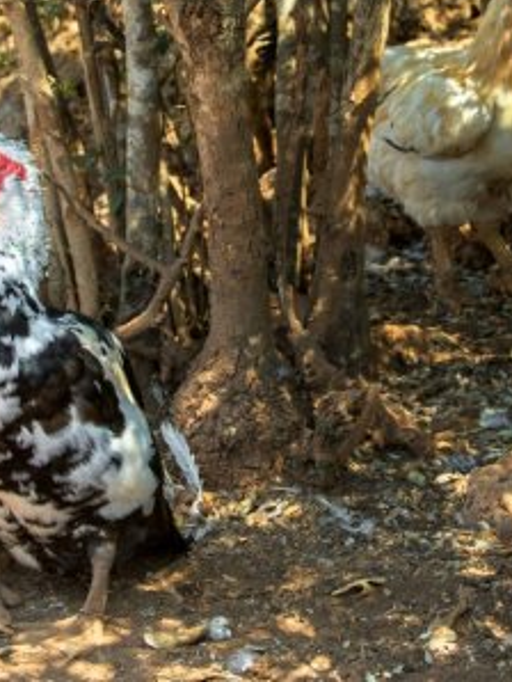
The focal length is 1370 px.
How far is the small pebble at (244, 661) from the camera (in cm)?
391.4
